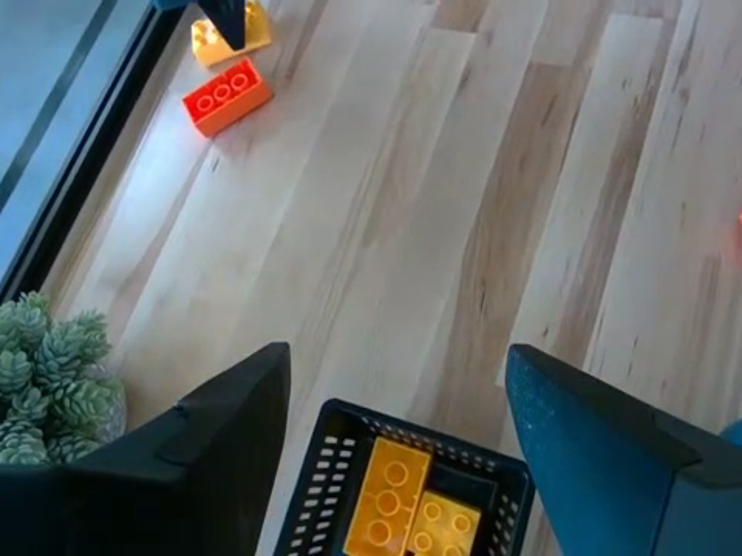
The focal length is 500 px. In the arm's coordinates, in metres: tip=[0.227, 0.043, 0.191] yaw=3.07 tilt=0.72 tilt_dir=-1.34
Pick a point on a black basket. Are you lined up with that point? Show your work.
Black basket: at (334, 454)
Going straight down, the gripper lands at: (468, 425)
Gap right in the picture: about -0.074 m
Gap up in the picture: about -0.016 m
Picture right, in the arm's axes = (cos(yaw), sin(yaw)) = (cos(3.07), sin(3.07)) = (-0.997, 0.072)
Picture up, in the arm's axes = (-sin(yaw), cos(yaw)) = (-0.072, -0.997)
Move = gap right * picture right + gap up * picture up = -0.074 * (-0.997, 0.072) + (-0.016) * (-0.072, -0.997) = (0.075, 0.011) m
New position = tip + move = (0.227, 0.043) + (0.075, 0.011) = (0.302, 0.054) m
Distance to move = sqrt(0.075^2 + 0.011^2) = 0.076 m
Lined up (within 0.02 m)? 0.076 >= 0.02, so no
